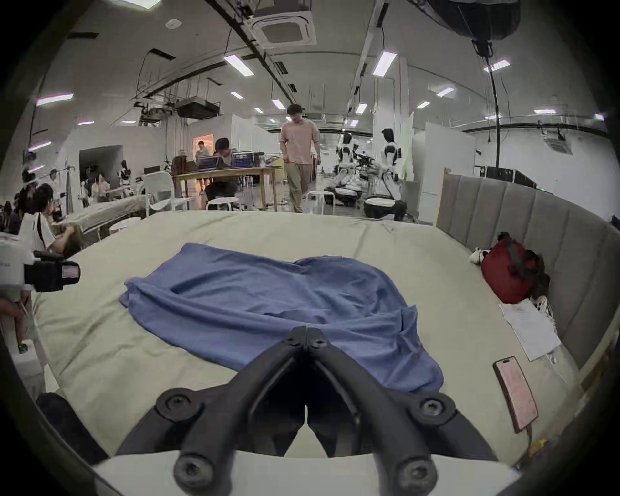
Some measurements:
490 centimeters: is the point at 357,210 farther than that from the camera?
No.
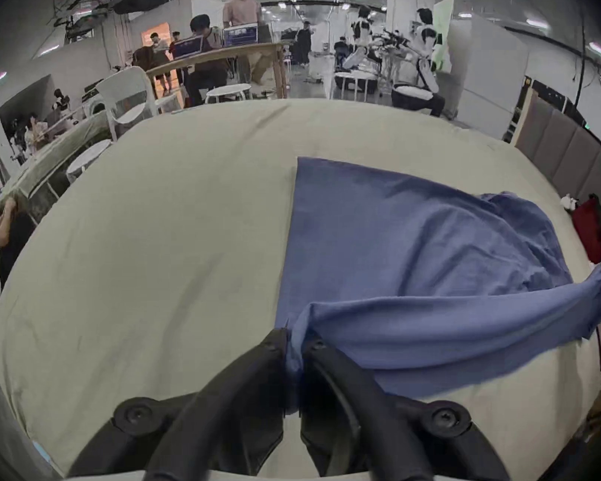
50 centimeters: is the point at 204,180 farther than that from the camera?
No.
